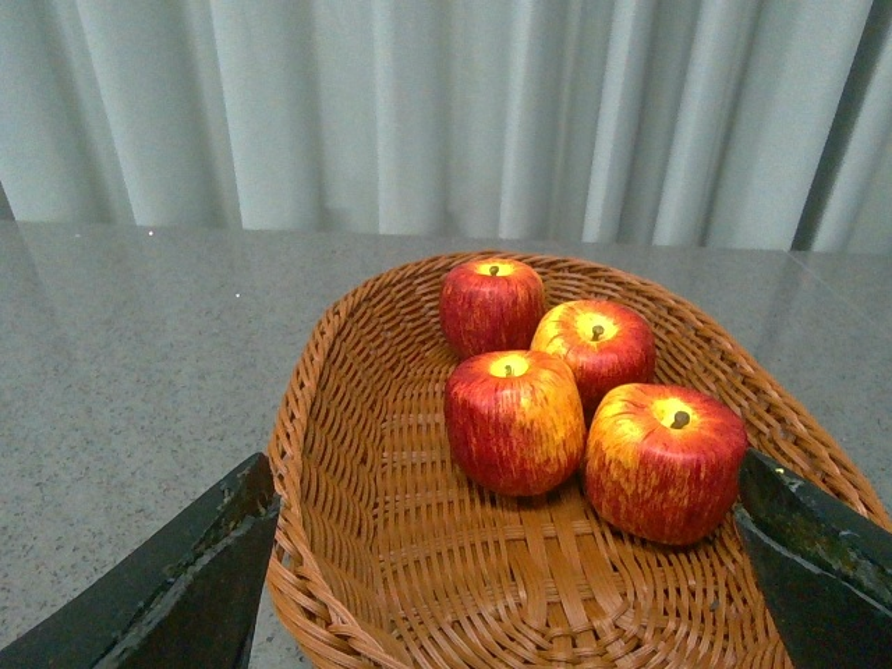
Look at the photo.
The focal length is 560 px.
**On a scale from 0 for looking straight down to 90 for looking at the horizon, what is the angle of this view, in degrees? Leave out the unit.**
61

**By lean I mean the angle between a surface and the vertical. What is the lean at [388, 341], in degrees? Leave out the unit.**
29

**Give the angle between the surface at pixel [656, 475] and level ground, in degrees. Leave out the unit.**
75

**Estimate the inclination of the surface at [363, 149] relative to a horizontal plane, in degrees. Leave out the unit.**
86

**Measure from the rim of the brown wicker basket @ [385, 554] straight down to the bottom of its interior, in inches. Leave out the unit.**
2.2

